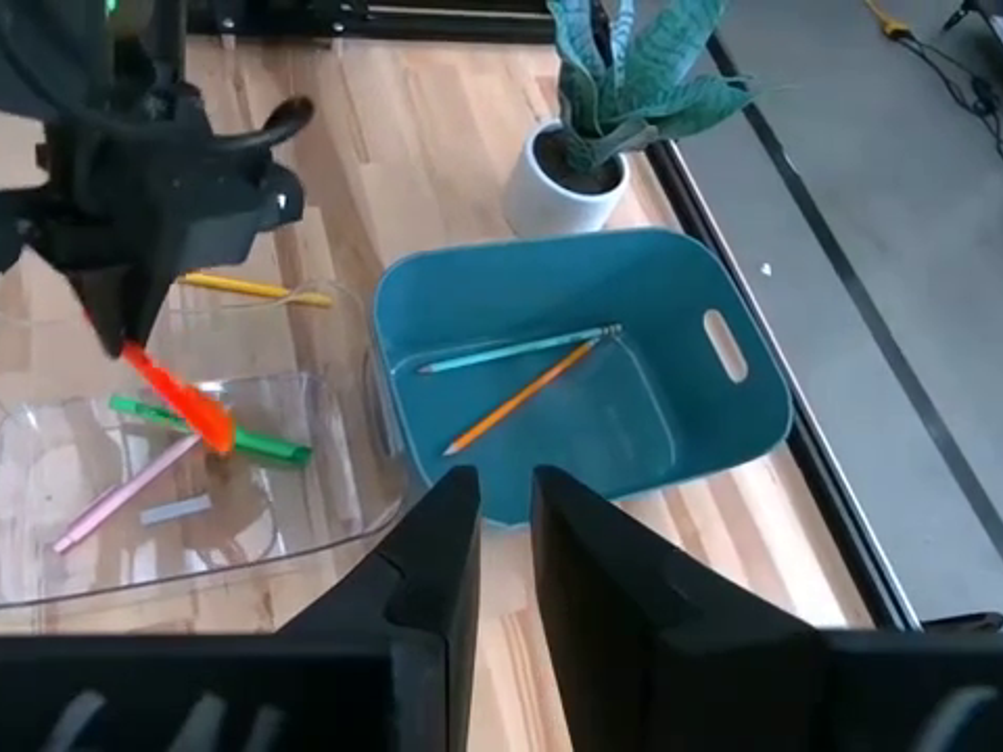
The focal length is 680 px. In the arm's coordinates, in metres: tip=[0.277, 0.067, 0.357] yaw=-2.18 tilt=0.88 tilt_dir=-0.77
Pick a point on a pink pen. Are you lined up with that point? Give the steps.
Pink pen: pixel (118, 494)
Spot straight below the gripper: (352, 685)
Error right in the picture ≈ -0.164 m
Error up in the picture ≈ 0.111 m
Picture right, in the arm's axes = (cos(yaw), sin(yaw)) = (cos(-2.18), sin(-2.18)) = (-0.572, -0.820)
Picture up, in the arm's axes = (-sin(yaw), cos(yaw)) = (0.820, -0.572)
Move = error right × picture right + error up × picture up = -0.164 × (-0.572, -0.820) + 0.111 × (0.820, -0.572) = (0.185, 0.071) m
Target = tip + move = (0.277, 0.067) + (0.185, 0.071) = (0.462, 0.138) m
Length of the move = √(0.185² + 0.071²) = 0.198 m
Lined up (within 0.02 m)? 0.198 ≥ 0.02, so no
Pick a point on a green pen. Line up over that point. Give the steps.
Green pen: pixel (262, 445)
Spot straight below the gripper: (352, 685)
Error right in the picture ≈ -0.077 m
Error up in the picture ≈ 0.154 m
Picture right, in the arm's axes = (cos(yaw), sin(yaw)) = (cos(-2.18), sin(-2.18)) = (-0.572, -0.820)
Picture up, in the arm's axes = (-sin(yaw), cos(yaw)) = (0.820, -0.572)
Move = error right × picture right + error up × picture up = -0.077 × (-0.572, -0.820) + 0.154 × (0.820, -0.572) = (0.170, -0.025) m
Target = tip + move = (0.277, 0.067) + (0.170, -0.025) = (0.447, 0.042) m
Length of the move = √(0.170² + (-0.025)²) = 0.172 m
Lined up before the move (within 0.02 m)? 0.172 ≥ 0.02, so no
